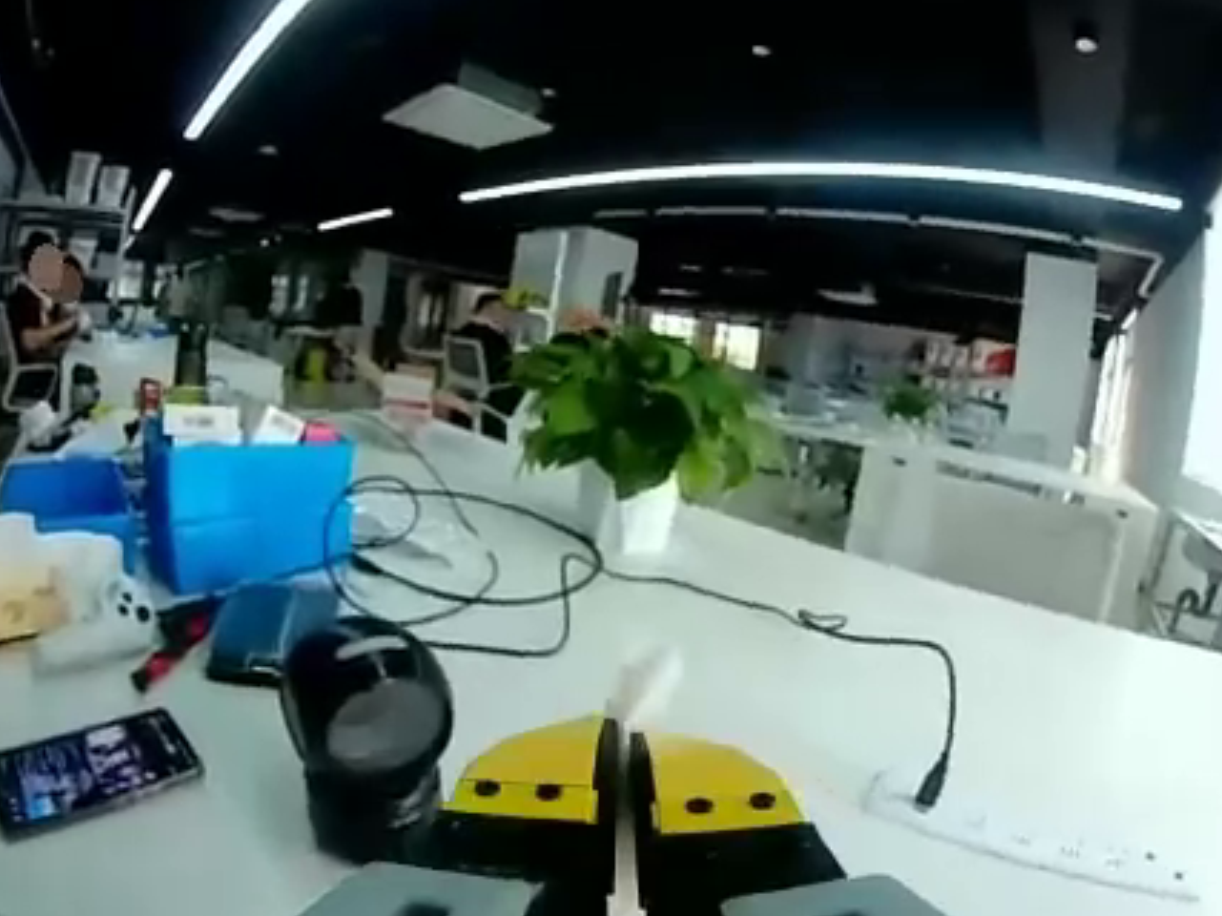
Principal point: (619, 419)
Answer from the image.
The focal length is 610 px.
Determine the 3D coordinates of the plant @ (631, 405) in the camera frame, defined as x right, y down, z forward, and express them in centimeters. Answer: (-2.3, -3.2, 74.7)
What is the camera-relative position of the power strip, in centimeters, with the axes x right, y down, z forward? Answer: (24.6, 28.5, 31.2)
